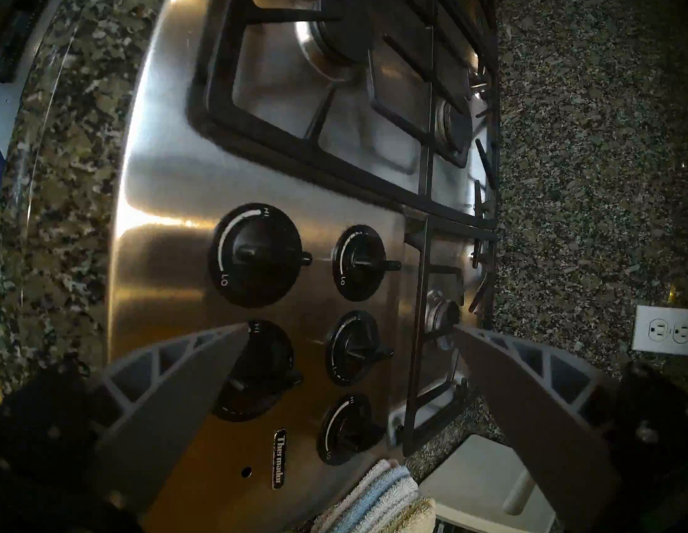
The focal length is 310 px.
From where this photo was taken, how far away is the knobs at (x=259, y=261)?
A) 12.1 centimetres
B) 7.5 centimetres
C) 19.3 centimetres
C
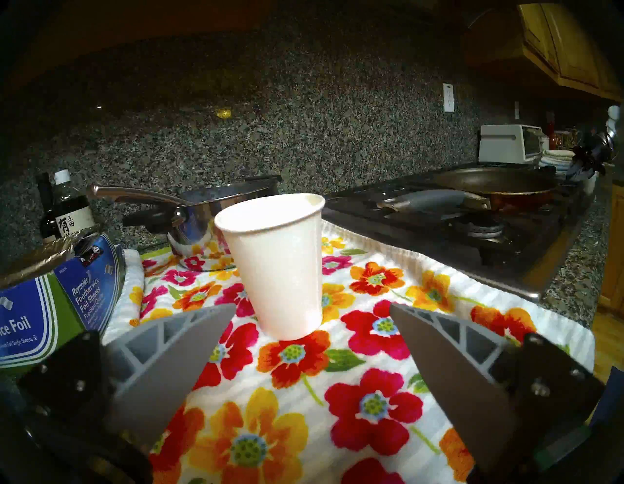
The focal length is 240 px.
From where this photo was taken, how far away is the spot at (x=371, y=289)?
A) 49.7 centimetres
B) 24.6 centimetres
B
